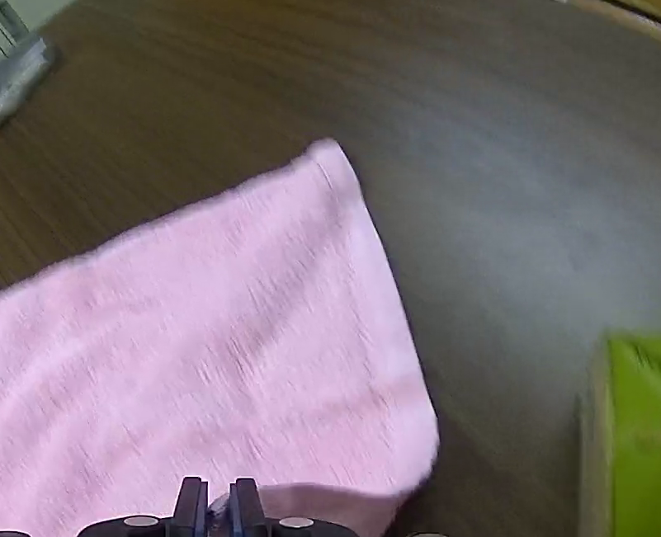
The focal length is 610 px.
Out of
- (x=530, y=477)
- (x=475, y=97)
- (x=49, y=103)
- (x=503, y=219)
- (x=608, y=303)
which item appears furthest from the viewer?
(x=49, y=103)

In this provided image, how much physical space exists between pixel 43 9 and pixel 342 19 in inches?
40.92

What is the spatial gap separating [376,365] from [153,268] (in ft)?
0.490

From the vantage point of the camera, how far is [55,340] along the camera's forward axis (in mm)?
335

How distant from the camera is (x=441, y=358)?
279mm

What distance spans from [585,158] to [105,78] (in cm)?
39.7

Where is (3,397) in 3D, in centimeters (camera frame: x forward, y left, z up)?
(32.0, 19.0, -7.2)

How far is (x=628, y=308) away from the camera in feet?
0.889

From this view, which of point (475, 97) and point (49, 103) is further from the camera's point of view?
point (49, 103)

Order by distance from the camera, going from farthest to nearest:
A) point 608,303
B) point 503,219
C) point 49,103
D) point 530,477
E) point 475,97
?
point 49,103
point 475,97
point 503,219
point 608,303
point 530,477

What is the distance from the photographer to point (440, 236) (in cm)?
32.0

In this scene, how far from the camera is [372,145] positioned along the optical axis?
0.371 meters

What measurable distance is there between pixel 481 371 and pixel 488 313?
3.0 centimetres

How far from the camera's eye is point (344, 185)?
13.84 inches

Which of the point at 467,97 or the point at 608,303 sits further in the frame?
the point at 467,97

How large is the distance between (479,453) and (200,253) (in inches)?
7.44

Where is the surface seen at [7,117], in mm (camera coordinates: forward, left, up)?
(525, 301, 155)

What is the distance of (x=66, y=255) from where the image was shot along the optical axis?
382 millimetres

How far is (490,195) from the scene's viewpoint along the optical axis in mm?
328

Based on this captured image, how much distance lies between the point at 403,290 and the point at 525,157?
112 millimetres

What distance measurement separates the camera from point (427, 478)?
247mm

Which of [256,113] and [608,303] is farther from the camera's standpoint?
[256,113]

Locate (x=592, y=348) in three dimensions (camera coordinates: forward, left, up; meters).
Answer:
(0.264, -0.121, -0.032)
